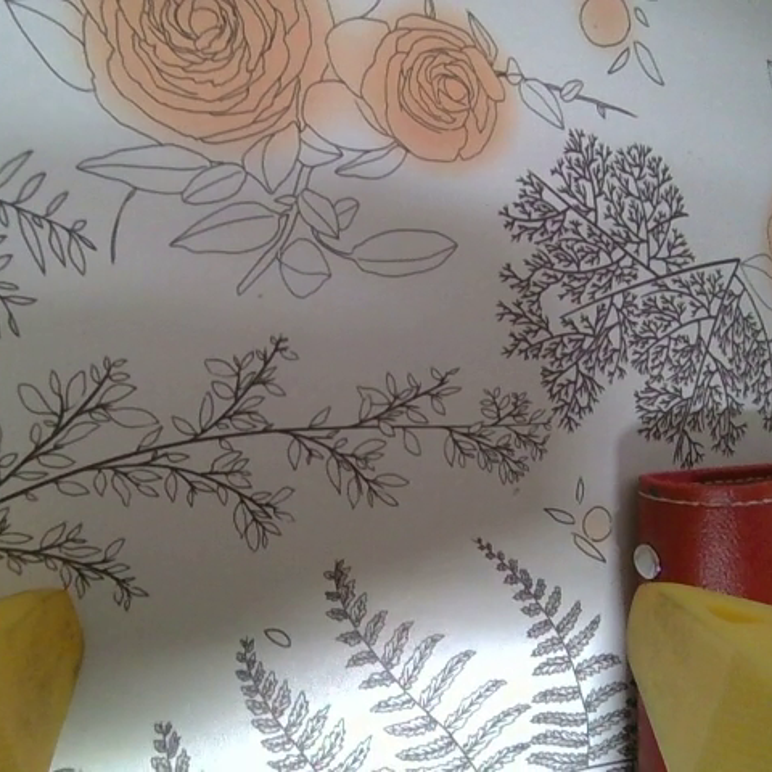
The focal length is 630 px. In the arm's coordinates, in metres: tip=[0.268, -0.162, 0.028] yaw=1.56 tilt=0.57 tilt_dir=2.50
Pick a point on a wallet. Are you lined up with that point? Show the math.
Wallet: pixel (755, 515)
Going straight down, the gripper lands at: (320, 585)
Gap right in the picture ≈ 0.076 m
Gap up in the picture ≈ 0.010 m
Picture right, in the arm's axes = (cos(yaw), sin(yaw)) = (cos(1.56), sin(1.56)) = (0.011, 1.000)
Picture up, in the arm's axes = (-sin(yaw), cos(yaw)) = (-1.000, 0.011)
Move = gap right × picture right + gap up × picture up = 0.076 × (0.011, 1.000) + 0.010 × (-1.000, 0.011) = (-0.009, 0.076) m
Goal = tip + move = (0.268, -0.162) + (-0.009, 0.076) = (0.259, -0.086) m
Length of the move = √((-0.009)² + 0.076²) = 0.077 m
Lined up (within 0.02 m)? 0.077 ≥ 0.02, so no
